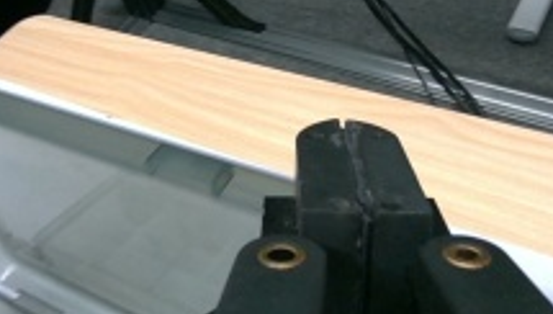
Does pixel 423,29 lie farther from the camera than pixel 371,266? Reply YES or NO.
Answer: YES
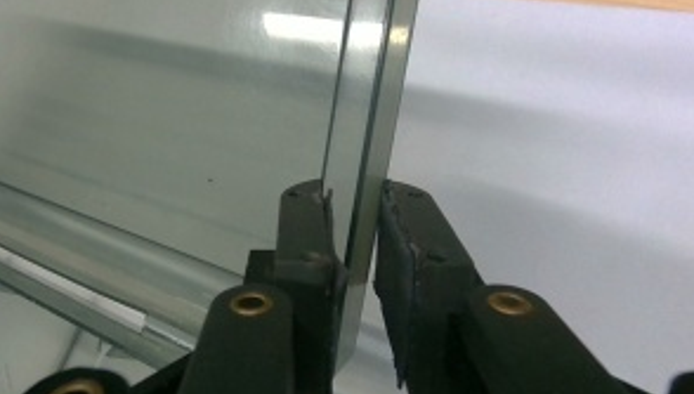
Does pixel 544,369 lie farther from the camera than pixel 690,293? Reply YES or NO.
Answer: NO
